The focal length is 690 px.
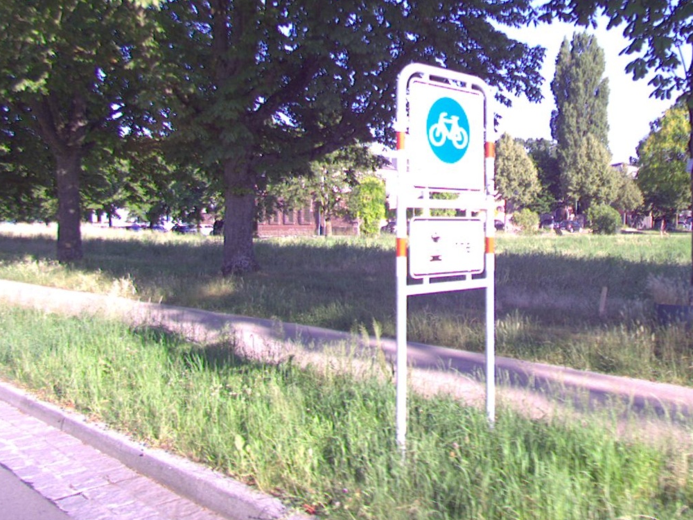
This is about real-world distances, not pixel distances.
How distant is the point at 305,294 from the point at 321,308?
1.65 m

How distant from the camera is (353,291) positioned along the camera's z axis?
41.0 ft

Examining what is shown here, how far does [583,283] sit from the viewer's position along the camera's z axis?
1341 centimetres

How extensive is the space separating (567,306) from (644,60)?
4.06m

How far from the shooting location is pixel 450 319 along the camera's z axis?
937cm

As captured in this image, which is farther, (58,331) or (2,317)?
(2,317)

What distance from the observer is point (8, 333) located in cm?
998

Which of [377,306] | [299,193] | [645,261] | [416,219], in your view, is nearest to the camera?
[377,306]

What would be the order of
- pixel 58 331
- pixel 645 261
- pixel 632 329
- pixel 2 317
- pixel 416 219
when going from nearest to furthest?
pixel 632 329
pixel 58 331
pixel 2 317
pixel 645 261
pixel 416 219

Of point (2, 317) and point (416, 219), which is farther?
point (416, 219)

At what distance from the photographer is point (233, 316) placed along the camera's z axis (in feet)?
36.7

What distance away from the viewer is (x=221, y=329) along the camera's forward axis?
10.0 meters

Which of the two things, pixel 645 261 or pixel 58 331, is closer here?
pixel 58 331

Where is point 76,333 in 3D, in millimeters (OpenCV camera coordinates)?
(-3212, 845, 9154)

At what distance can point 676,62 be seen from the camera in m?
6.98

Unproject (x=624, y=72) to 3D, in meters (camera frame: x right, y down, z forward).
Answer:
(2.92, -1.91, 6.84)

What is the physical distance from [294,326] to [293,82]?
715cm

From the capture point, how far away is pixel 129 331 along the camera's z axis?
894 cm

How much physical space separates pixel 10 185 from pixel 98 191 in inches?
131

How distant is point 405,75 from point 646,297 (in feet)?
24.4

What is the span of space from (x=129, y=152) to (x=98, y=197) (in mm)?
10285

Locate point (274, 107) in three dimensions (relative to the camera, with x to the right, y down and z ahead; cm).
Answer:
(-146, -312, 1478)

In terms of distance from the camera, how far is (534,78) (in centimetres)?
1337
